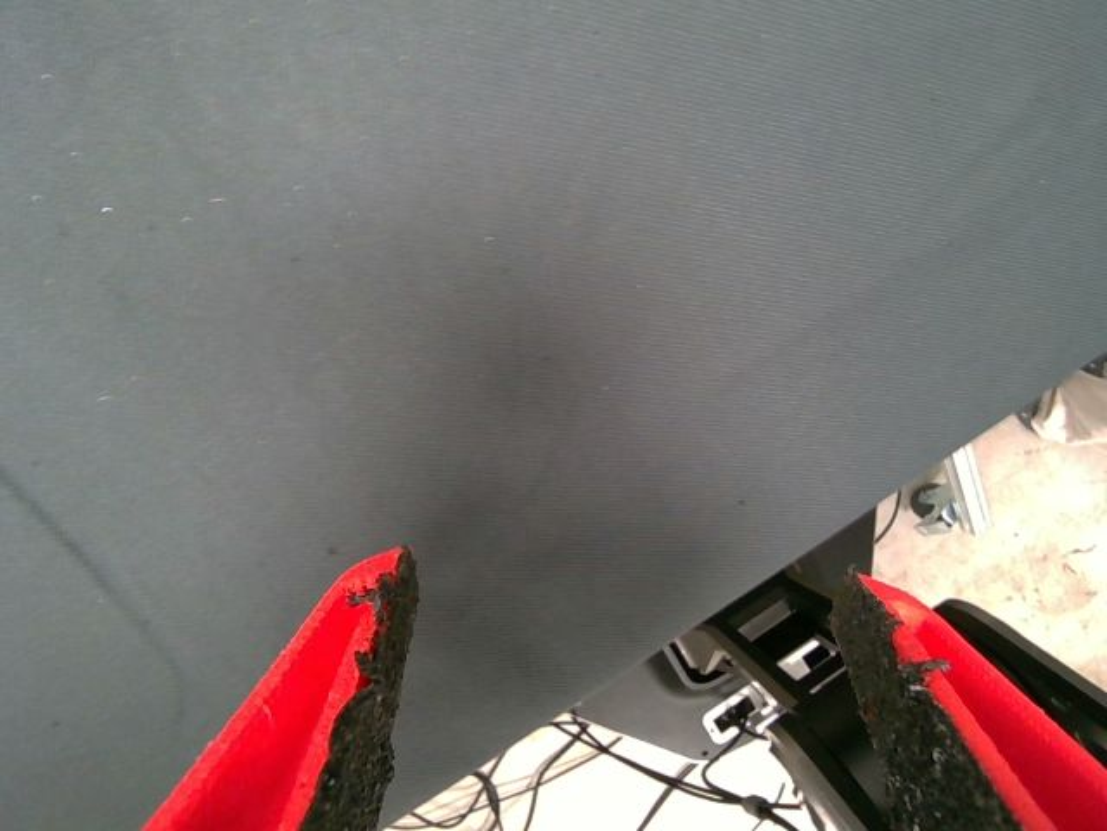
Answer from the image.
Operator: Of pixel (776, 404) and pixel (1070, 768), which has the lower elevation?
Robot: It's pixel (776, 404).
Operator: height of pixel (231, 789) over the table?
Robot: Its height is 4.3 inches.
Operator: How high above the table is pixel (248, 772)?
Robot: It's 4.2 inches up.
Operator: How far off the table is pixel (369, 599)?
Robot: It's 3.4 inches up.
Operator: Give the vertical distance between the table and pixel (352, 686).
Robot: Its height is 3.9 inches.
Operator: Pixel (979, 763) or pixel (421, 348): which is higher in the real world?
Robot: It's pixel (979, 763).
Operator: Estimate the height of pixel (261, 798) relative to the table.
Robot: Its height is 4.2 inches.
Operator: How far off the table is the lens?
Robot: It's 6.5 inches up.
